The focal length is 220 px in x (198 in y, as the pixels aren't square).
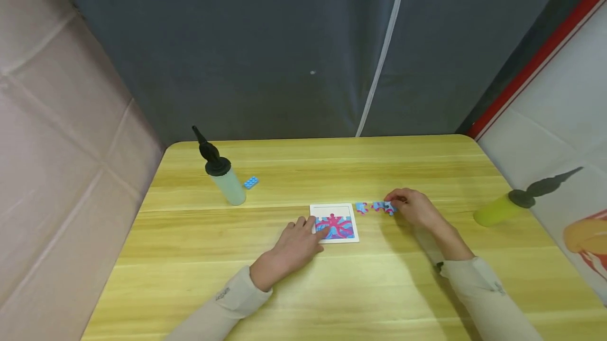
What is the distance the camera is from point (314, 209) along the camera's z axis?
0.561m

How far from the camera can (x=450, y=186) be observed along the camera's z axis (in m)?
0.605

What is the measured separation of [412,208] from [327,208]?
0.195m

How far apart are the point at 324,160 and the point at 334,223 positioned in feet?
0.681

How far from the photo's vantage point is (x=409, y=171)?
2.062 ft

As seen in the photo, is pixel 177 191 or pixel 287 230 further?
pixel 177 191

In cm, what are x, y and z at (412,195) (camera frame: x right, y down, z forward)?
(23.3, 6.2, 47.7)

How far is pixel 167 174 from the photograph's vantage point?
0.615 metres

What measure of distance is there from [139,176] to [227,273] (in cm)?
36.8

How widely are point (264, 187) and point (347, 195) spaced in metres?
0.223

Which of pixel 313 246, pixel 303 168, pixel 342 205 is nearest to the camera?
pixel 313 246

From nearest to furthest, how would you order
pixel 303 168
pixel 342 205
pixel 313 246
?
pixel 313 246 < pixel 342 205 < pixel 303 168

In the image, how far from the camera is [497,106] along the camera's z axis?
671mm

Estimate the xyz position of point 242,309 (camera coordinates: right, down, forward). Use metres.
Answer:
(-0.097, 0.242, 0.345)

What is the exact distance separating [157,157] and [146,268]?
0.360m

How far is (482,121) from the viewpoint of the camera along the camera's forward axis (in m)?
0.723

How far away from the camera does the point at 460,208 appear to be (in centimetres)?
56.6

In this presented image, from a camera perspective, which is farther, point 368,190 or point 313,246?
point 368,190

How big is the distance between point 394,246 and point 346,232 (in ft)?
0.363

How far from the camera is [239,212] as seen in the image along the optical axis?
564mm

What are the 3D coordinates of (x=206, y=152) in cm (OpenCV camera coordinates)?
(-17.7, -3.4, 39.7)

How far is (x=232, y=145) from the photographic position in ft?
2.272

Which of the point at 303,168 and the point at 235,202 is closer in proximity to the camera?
the point at 235,202
